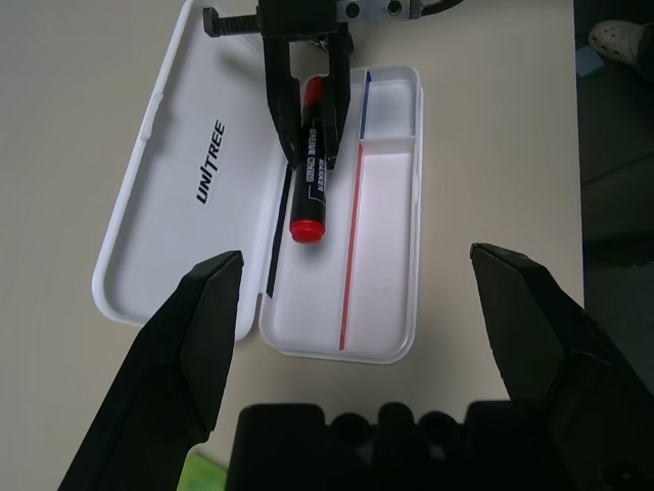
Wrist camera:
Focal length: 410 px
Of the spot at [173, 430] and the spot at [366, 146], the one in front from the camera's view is the spot at [173, 430].
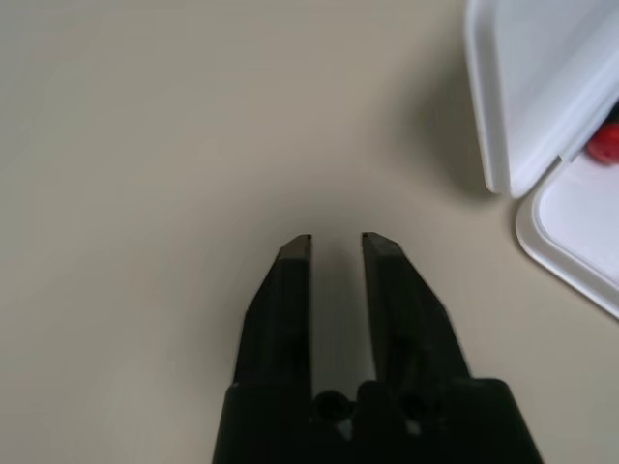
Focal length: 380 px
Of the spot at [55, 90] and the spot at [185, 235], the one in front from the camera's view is the spot at [185, 235].
